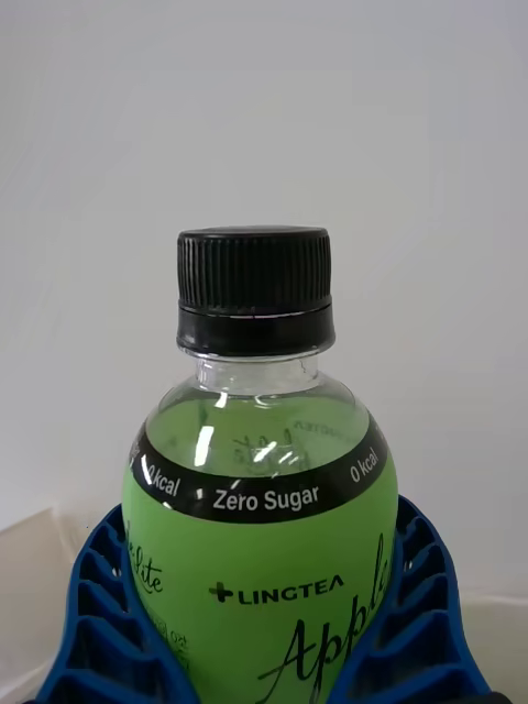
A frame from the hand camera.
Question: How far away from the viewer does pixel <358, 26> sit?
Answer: ~33.0 cm

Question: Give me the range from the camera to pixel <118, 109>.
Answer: ~41.4 cm

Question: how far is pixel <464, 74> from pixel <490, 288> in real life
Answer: ~15.8 cm

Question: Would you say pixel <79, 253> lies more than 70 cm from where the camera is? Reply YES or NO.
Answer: NO

